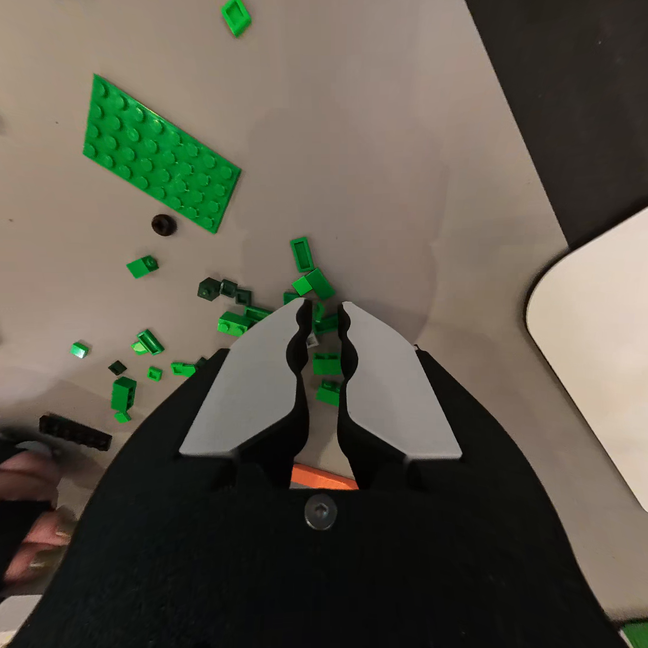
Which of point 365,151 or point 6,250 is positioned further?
point 6,250

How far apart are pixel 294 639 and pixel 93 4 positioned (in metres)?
0.192

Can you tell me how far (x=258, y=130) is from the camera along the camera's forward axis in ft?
0.374

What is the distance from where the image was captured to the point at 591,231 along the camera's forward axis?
119 millimetres

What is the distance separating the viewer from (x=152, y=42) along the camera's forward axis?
0.104 metres

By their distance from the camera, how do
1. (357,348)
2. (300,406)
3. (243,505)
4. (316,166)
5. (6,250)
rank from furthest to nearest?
(6,250) → (316,166) → (357,348) → (300,406) → (243,505)

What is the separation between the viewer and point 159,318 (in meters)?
0.160

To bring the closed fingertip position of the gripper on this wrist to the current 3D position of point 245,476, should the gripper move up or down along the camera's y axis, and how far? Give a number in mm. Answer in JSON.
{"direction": "down", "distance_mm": 42}

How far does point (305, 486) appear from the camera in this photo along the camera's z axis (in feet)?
0.704

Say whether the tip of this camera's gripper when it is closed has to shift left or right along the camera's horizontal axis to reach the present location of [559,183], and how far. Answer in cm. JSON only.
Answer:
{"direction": "right", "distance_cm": 9.7}

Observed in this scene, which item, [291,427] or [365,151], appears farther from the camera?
[365,151]

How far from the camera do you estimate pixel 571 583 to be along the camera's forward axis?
45mm

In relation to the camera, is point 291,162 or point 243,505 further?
point 291,162

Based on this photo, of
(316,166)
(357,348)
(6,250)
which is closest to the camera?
(357,348)

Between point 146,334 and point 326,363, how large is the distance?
10.8 cm

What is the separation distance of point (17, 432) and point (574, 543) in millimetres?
454

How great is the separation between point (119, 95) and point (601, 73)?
0.594 ft

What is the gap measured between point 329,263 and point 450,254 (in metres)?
0.058

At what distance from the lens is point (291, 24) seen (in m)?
0.099

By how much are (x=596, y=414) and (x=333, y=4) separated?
0.232m

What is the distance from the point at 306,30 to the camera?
9.9cm

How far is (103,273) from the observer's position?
15.0 cm

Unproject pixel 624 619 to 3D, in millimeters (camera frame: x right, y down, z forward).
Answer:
(284, 279, 257)

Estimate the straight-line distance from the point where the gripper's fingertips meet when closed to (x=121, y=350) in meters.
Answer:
0.135

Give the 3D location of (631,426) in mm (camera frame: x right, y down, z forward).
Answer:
(177, 59, 156)

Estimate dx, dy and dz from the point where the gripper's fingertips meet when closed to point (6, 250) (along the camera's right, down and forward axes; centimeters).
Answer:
(-17.4, -3.0, 0.5)

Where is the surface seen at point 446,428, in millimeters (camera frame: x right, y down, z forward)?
(31, 26, 69)
